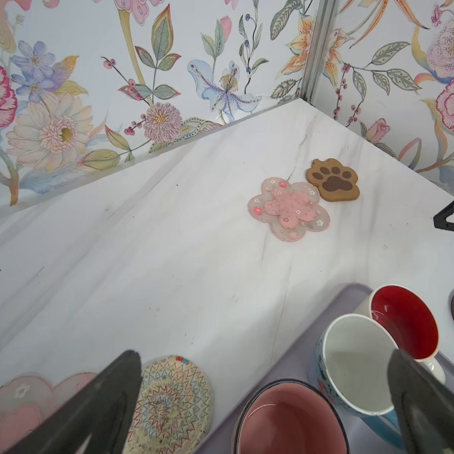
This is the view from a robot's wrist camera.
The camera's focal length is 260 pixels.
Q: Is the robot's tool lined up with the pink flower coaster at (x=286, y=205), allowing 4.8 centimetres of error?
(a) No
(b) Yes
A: (a)
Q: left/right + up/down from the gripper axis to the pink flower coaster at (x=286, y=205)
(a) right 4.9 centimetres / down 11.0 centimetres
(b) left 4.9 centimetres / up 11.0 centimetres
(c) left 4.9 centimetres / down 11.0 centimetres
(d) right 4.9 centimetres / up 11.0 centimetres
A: (a)
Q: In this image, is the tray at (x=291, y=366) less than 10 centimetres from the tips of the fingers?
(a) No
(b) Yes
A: (a)
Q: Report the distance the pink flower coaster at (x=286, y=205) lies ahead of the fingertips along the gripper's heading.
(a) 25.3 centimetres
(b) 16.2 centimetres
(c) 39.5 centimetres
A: (c)
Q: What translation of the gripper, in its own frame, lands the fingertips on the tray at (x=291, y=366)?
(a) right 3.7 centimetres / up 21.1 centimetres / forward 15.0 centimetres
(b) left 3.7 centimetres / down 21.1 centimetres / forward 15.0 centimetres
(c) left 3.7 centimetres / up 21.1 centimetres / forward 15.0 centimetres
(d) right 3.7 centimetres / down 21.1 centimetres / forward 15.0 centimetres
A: (d)
